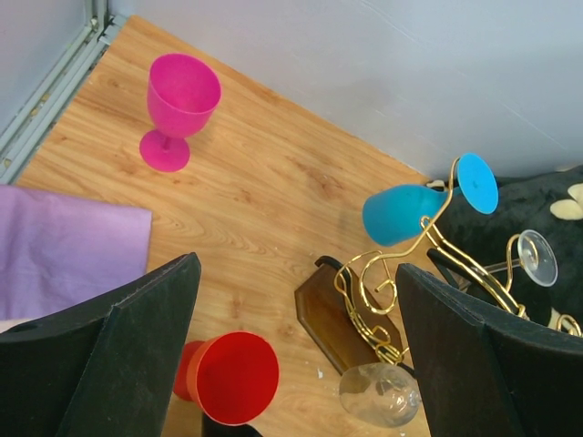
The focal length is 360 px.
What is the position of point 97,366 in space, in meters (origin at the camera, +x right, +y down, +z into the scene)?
(-0.043, 0.031, 0.075)

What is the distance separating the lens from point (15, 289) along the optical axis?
372mm

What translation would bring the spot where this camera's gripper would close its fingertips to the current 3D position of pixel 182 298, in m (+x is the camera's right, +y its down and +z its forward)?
(-0.041, 0.009, -0.020)

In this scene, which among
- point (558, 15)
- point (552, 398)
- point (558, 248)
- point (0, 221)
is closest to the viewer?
point (552, 398)

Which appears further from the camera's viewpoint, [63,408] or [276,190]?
[276,190]

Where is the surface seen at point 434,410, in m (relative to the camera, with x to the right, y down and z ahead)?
(0.041, 0.056, 0.105)

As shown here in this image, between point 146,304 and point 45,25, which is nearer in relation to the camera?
point 146,304

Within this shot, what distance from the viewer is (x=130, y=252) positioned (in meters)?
0.46

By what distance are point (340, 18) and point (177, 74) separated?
272 mm

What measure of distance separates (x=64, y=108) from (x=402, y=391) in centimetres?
59.8

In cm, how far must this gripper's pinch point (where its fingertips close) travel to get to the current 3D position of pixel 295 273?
44.3

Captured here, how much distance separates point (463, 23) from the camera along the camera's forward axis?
0.51 metres

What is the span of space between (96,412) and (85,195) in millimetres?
476

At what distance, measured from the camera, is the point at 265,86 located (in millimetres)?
691

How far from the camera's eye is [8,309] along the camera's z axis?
0.37 m

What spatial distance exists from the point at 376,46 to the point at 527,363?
0.60m

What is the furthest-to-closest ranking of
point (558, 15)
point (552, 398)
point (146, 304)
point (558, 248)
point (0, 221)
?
point (558, 248) > point (558, 15) > point (0, 221) > point (146, 304) > point (552, 398)

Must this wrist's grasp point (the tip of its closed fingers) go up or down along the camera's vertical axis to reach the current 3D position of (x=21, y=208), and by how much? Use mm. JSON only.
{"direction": "up", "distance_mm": 34}

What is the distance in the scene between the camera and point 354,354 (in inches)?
22.36

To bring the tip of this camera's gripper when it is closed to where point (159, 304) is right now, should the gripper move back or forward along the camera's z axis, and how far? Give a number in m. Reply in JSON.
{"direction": "back", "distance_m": 0.041}

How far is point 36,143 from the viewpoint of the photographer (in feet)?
1.61

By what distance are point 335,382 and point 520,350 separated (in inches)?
21.31

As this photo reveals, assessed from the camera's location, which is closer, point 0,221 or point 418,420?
point 0,221

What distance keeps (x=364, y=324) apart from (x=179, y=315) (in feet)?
1.72

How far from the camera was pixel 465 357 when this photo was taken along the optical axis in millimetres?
87

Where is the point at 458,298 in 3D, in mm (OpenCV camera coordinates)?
(46, 22, 101)

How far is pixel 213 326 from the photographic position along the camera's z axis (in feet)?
1.64
